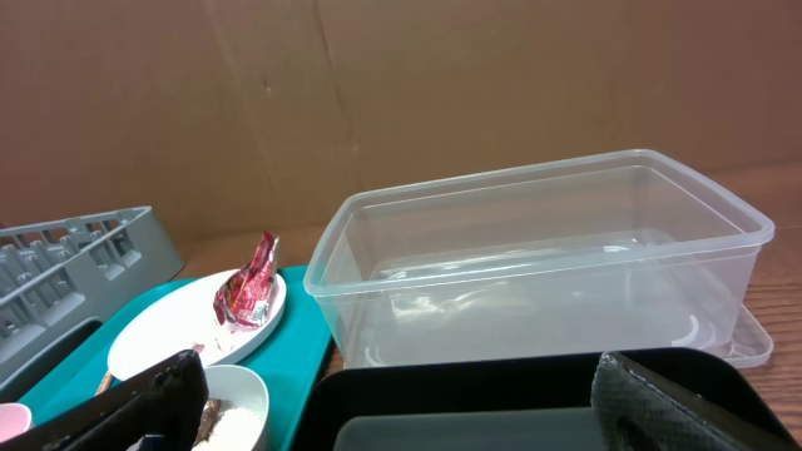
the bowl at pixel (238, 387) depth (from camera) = 31 cm
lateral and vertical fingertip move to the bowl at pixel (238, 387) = Left 12 cm / down 17 cm
